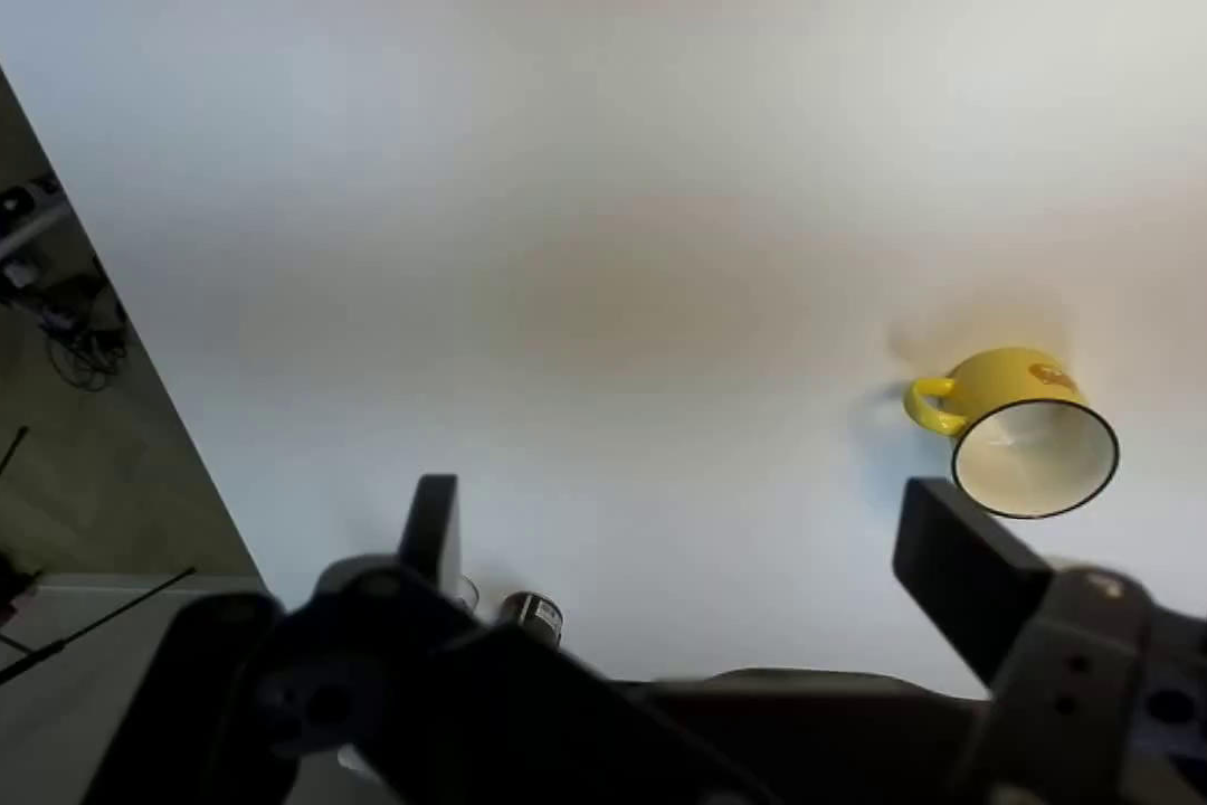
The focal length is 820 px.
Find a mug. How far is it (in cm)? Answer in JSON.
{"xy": [1034, 443], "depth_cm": 58.5}
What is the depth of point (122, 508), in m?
2.08
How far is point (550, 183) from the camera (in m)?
0.59
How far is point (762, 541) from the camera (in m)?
0.72
